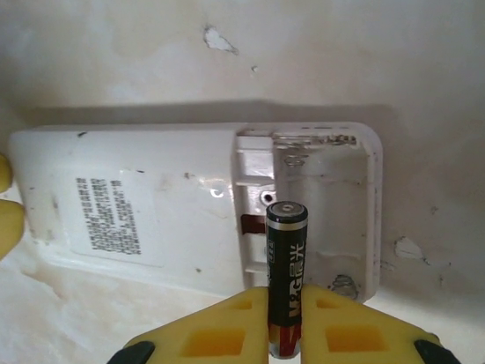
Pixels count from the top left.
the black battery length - 43 millimeters.
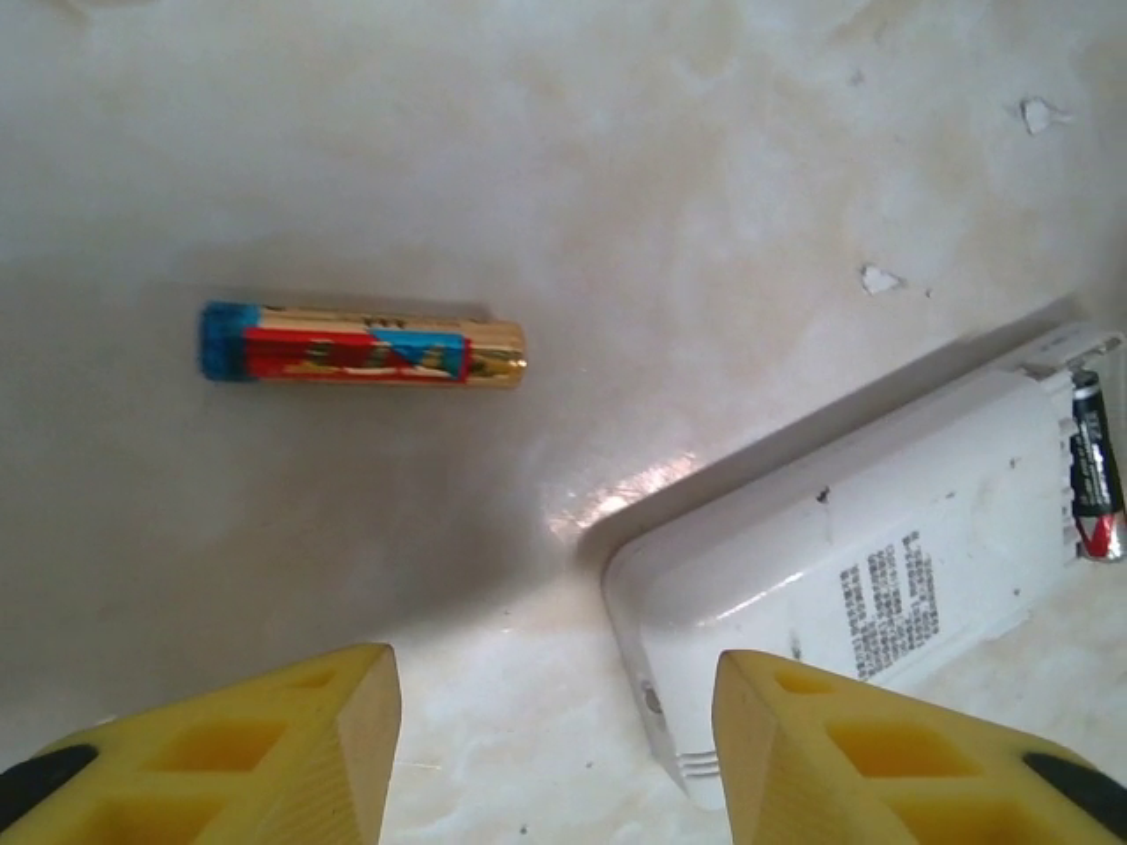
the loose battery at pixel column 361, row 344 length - 42 millimeters.
